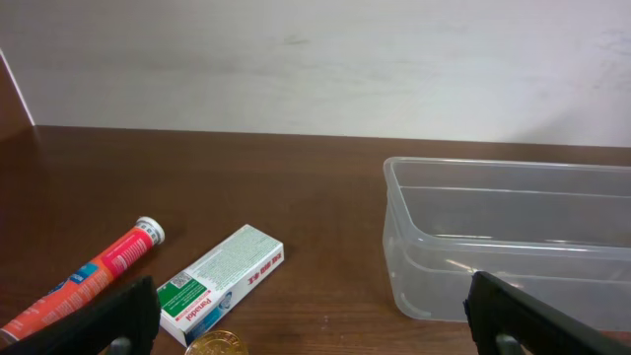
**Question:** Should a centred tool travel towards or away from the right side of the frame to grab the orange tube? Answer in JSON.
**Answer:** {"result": "away from"}

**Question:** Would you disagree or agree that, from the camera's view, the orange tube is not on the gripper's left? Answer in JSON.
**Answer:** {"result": "disagree"}

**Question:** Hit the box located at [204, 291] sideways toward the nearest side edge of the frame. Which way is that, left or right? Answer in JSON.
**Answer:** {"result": "left"}

